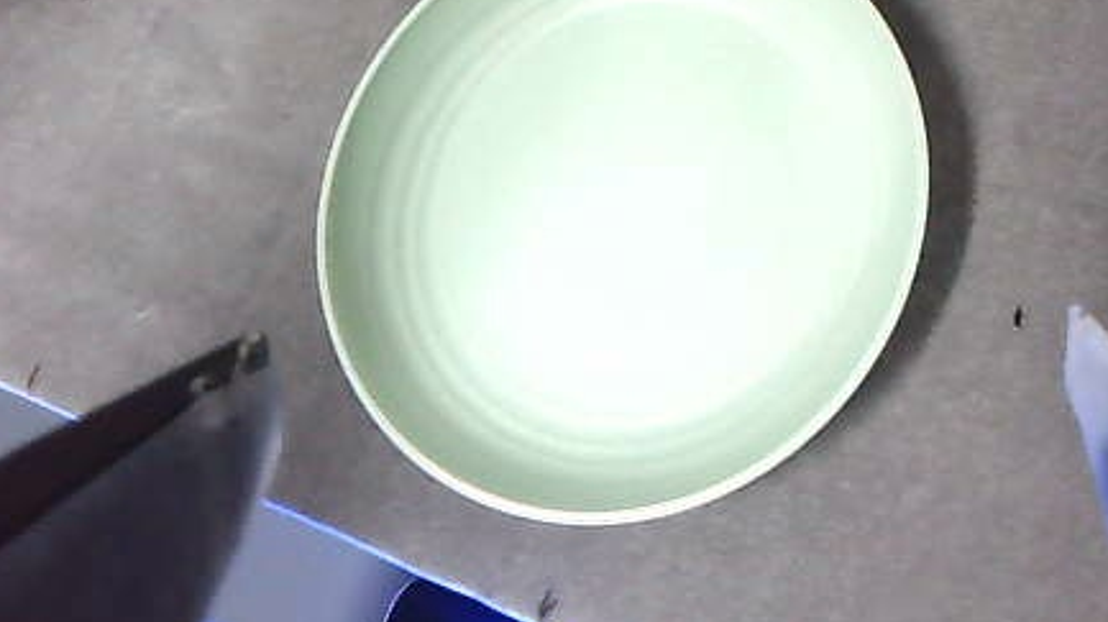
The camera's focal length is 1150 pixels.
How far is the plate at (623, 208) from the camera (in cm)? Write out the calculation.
True size ~ 19.3 cm
Edge pixels: (321, 212), (925, 212)
Apparent size = 925 - 321 = 604 px
Depth = focal length * true size / apparent size = 1150 * 19.3 / 604 = 36.7 cm
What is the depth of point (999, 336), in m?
0.332
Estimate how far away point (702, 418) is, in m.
0.343
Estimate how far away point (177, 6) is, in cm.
46.0
